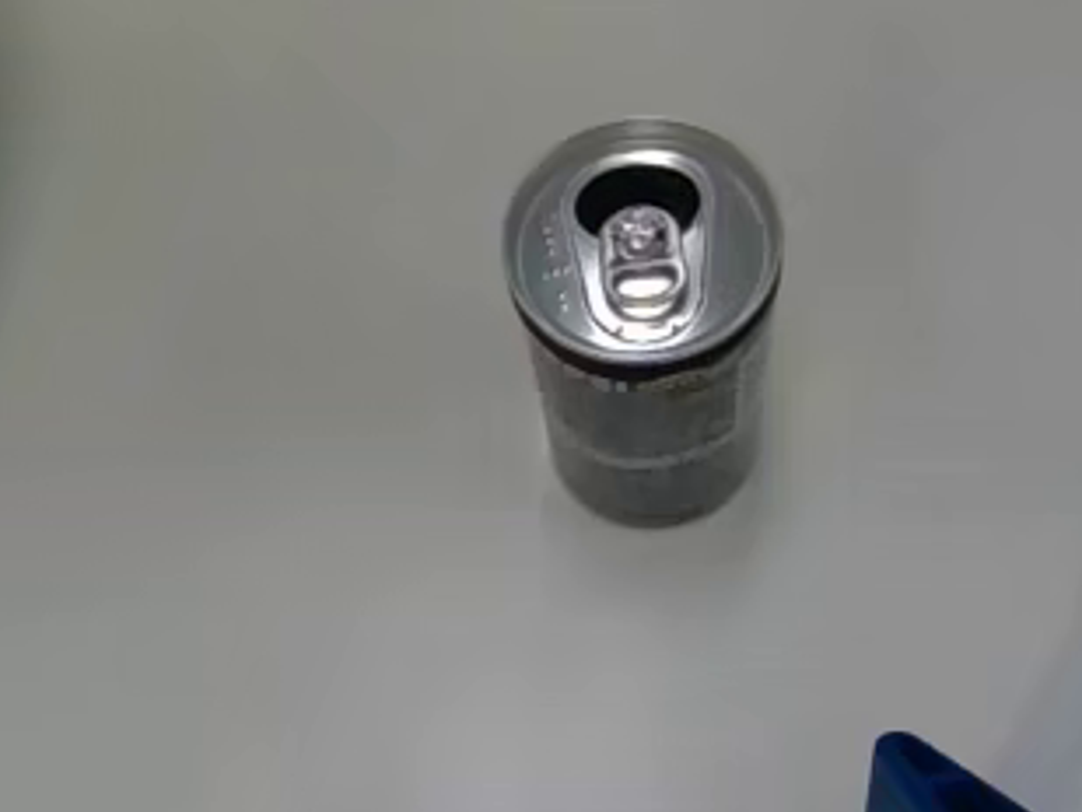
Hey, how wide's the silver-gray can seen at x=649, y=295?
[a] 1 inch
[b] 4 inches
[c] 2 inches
[c] 2 inches
